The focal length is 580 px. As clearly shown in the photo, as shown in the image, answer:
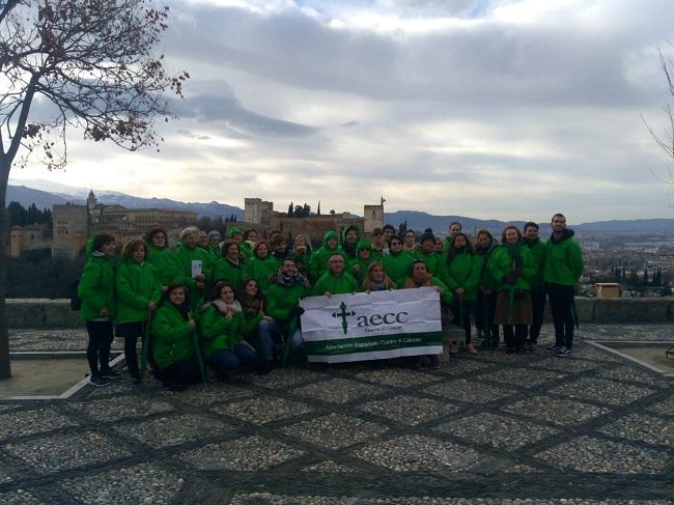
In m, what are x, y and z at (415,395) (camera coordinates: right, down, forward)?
(0.90, 1.65, 6.71)

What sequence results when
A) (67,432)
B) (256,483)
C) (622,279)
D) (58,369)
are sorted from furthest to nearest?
(622,279) → (58,369) → (67,432) → (256,483)

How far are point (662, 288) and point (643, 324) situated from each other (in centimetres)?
1167

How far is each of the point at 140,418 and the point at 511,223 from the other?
6.19 metres

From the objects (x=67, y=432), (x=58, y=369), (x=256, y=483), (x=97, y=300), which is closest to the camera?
(x=256, y=483)

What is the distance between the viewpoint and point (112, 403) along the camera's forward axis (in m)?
6.40

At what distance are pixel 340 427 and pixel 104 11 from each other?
5.91m

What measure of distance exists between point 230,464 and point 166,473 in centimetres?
50

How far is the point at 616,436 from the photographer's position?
5422mm

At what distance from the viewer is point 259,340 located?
7777 mm

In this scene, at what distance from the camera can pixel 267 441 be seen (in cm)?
525

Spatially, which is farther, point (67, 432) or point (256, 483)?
point (67, 432)

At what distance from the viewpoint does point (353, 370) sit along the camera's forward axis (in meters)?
7.95

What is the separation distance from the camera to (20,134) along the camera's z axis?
737 centimetres

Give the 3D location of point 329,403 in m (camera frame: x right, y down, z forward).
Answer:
(-0.09, 1.66, 6.38)

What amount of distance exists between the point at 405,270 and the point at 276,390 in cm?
308

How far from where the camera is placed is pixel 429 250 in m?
9.28

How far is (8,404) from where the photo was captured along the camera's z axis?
6.34 metres

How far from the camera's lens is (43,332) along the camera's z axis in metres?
11.5

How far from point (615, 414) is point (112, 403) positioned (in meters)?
5.39

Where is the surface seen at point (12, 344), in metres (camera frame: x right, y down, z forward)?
(-5.62, 1.60, 10.09)

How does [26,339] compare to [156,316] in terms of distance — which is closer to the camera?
[156,316]
